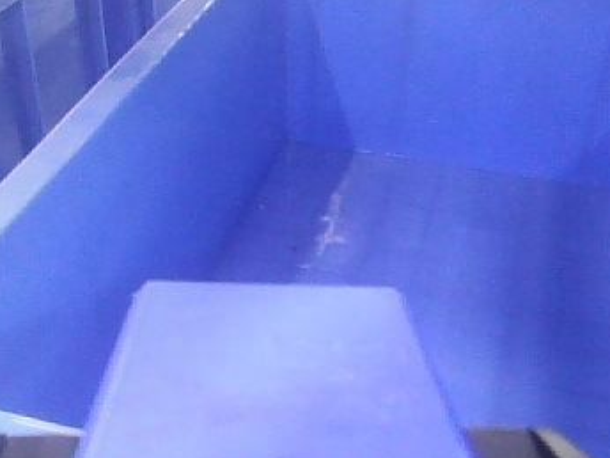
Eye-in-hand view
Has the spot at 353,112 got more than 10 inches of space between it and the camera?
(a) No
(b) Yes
(b)
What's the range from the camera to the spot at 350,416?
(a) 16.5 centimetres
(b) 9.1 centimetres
(b)
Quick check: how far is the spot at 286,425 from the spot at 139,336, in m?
0.026 metres
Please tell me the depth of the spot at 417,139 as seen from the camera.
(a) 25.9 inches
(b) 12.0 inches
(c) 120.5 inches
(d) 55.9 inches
(a)
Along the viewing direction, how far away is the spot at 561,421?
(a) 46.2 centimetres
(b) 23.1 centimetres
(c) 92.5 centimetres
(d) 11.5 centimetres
(a)
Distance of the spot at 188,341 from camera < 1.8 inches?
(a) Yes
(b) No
(b)
